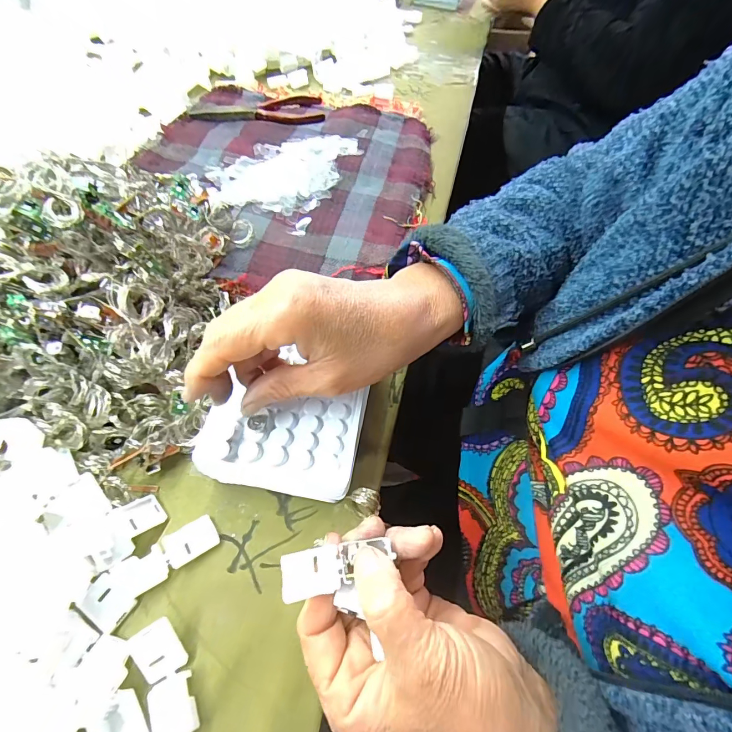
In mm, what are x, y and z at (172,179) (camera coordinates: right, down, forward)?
(-181, -174, 361)

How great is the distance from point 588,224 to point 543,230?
0.092ft

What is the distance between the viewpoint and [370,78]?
0.564 m

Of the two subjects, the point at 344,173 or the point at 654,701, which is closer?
the point at 654,701

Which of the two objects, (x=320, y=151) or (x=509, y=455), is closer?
(x=509, y=455)

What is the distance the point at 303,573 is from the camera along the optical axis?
0.589 feet

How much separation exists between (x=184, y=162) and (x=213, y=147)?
3.8 centimetres

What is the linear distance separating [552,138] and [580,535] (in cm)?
75.5

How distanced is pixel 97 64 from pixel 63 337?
0.568 meters

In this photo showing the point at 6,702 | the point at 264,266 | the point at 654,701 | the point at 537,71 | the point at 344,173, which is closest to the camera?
the point at 654,701

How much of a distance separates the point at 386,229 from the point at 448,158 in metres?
0.177

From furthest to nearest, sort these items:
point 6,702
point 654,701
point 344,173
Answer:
point 344,173
point 6,702
point 654,701

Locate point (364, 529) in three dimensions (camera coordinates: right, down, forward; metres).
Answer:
(-0.001, 0.084, 0.199)

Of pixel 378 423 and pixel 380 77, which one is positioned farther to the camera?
pixel 380 77

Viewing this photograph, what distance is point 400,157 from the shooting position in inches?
16.96

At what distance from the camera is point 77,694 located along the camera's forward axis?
0.189 m

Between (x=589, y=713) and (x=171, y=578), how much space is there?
8.56 inches

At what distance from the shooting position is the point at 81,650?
199mm

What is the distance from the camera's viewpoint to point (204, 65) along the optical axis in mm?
558

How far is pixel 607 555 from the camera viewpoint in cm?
20.8

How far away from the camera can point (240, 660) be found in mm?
207

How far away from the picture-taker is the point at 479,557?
0.343 metres

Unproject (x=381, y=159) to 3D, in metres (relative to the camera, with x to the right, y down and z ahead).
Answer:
(0.017, -0.227, 0.425)
